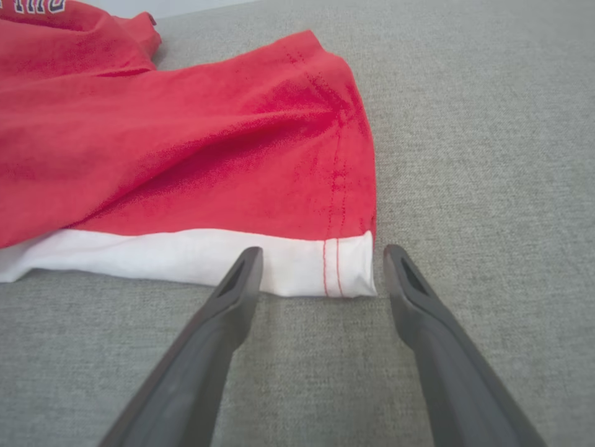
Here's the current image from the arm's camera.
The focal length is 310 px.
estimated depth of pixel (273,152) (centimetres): 14.7
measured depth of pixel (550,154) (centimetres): 12.1
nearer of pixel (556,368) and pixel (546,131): pixel (556,368)
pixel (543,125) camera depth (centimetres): 13.2
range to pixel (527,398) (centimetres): 7.9
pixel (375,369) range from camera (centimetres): 9.2
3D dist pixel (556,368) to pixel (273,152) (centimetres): 13.8
